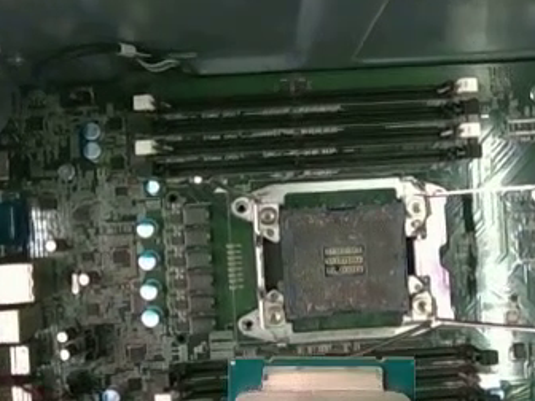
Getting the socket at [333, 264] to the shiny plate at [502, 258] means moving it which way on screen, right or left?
right
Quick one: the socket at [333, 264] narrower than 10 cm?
Yes.
